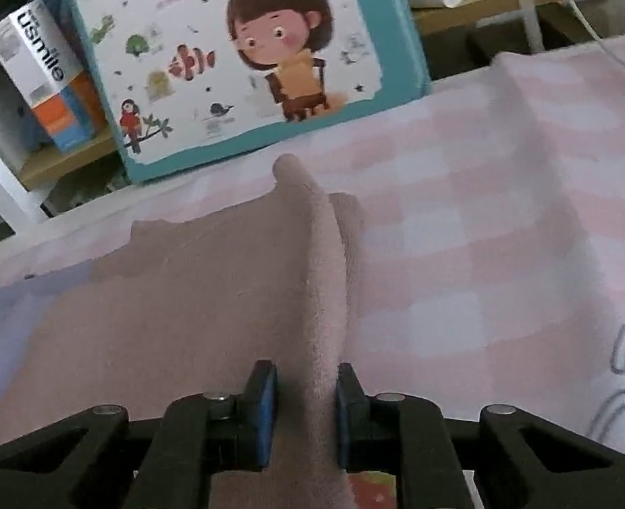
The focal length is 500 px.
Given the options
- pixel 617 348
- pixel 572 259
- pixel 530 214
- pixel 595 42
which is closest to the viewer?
pixel 617 348

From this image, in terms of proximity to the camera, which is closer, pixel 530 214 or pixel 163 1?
pixel 530 214

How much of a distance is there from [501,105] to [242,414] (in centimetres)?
23.4

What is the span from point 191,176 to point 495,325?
0.876 feet

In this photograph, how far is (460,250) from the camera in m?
0.206

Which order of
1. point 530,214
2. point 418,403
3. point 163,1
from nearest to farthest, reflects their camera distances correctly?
1. point 418,403
2. point 530,214
3. point 163,1

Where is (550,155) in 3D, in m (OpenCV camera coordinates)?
(0.109, -0.045, 0.209)

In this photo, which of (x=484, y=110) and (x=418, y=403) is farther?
(x=484, y=110)

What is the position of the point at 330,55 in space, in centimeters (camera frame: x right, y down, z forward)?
(1.2, -12.7, 30.7)

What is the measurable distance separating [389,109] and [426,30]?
7.0cm

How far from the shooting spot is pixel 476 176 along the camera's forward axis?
23.4 cm

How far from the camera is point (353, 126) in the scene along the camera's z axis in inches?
12.27

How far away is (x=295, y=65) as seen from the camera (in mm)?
316

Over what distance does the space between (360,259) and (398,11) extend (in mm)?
167

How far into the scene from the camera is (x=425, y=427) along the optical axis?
8.2cm

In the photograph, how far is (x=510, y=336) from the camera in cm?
16.6

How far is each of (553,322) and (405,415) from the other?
0.324 feet

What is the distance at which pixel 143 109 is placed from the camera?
364mm

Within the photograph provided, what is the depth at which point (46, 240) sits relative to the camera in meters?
0.421

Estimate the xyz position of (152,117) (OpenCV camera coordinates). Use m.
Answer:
(-0.123, -0.105, 0.364)

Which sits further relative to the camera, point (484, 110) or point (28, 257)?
point (28, 257)

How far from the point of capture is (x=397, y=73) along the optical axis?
301mm

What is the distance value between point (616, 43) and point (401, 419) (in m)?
0.307
